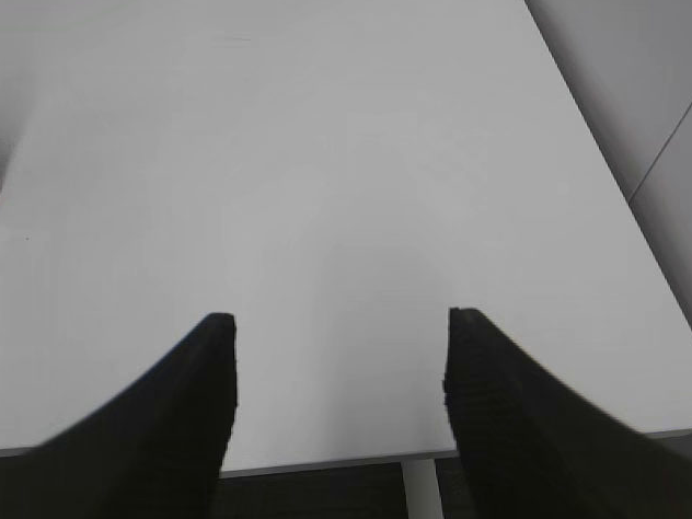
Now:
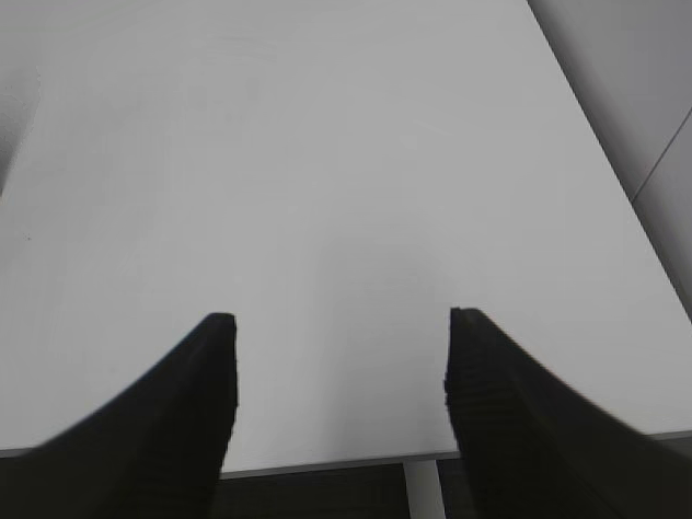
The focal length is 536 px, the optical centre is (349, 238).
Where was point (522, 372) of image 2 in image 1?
on the gripper
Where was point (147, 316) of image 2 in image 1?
[145, 317]
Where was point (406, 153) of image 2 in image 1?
[404, 154]
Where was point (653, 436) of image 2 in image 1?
[650, 434]
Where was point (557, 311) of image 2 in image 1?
[555, 311]
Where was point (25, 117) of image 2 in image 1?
[23, 118]
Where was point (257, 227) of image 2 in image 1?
[256, 227]
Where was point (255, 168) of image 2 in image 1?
[254, 168]
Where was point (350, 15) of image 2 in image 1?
[348, 16]
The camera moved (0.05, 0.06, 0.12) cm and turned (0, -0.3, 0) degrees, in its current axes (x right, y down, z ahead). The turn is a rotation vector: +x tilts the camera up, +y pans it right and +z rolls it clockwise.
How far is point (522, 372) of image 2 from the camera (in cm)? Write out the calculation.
Same point in image 1: it moves with the camera, so can't triangulate
Depth ≈ 9.0 cm
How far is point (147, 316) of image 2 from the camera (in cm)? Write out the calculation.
Same point in image 1: (145, 317)
Lens distortion: small
With the camera's turn undone = (145, 317) rotated by (0, 0.3, 0) degrees = (148, 317)
Shift in x = 148 - 147 = 1 px, too small to triangulate
Depth ≈ 38.2 cm
